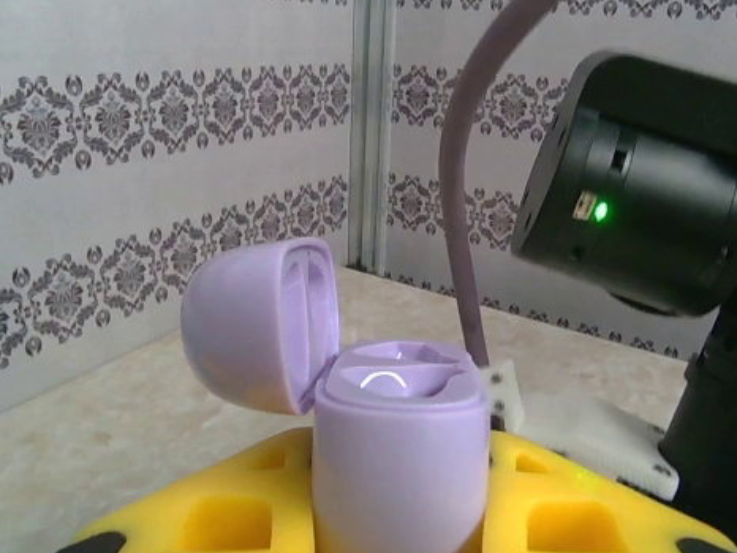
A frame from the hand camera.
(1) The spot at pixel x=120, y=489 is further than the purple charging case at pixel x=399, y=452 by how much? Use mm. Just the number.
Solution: 334
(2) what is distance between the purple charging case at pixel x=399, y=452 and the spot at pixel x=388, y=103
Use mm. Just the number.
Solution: 719
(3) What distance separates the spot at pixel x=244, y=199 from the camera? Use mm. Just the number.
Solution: 636
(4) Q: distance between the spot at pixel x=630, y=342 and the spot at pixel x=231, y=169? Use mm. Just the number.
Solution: 463
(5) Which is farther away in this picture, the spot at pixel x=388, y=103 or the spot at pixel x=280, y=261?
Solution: spot at pixel x=388, y=103
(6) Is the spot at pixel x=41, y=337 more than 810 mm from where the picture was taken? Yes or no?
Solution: No.
